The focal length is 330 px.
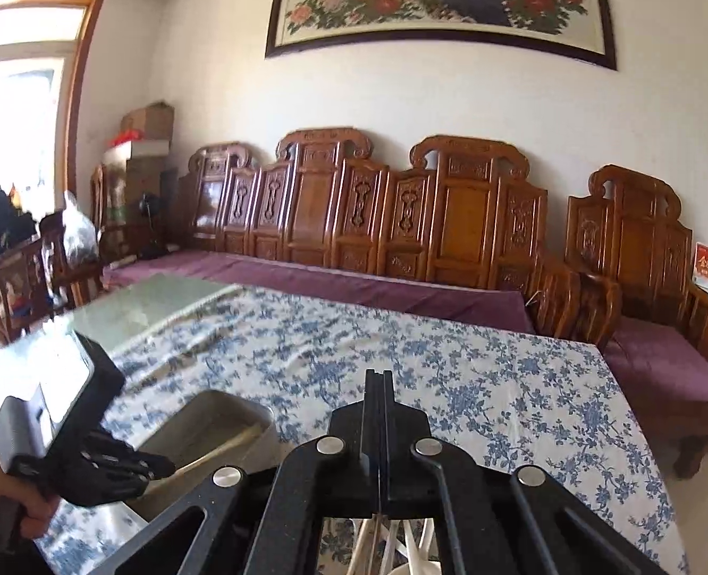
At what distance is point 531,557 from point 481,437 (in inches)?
15.93

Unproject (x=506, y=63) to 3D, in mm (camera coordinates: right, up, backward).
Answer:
(665, 1030, -1109)

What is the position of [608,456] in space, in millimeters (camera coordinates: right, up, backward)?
(361, -241, -315)

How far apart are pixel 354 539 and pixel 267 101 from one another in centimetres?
191.6

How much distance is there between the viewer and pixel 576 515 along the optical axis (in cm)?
4.6

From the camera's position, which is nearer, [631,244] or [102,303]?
[102,303]

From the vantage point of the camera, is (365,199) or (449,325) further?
(365,199)

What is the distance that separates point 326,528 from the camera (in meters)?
0.267

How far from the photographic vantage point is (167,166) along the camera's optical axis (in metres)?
1.963

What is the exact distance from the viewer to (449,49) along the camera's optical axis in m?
1.182

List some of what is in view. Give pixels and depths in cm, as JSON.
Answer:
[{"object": "wooden armchair", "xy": [656, 282], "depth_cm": 97.9}, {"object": "carved wooden bench", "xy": [380, 217], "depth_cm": 143.5}, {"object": "chopstick", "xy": [220, 449], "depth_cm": 35.7}, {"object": "tray", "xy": [204, 420], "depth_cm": 39.1}]

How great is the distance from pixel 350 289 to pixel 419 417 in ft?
3.851

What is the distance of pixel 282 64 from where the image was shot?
1487 mm

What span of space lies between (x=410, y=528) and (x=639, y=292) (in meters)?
1.422

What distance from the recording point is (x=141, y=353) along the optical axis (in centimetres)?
55.2

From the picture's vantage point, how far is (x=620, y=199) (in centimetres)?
103.0

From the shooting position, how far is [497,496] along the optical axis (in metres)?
0.063

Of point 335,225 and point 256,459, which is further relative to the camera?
point 335,225
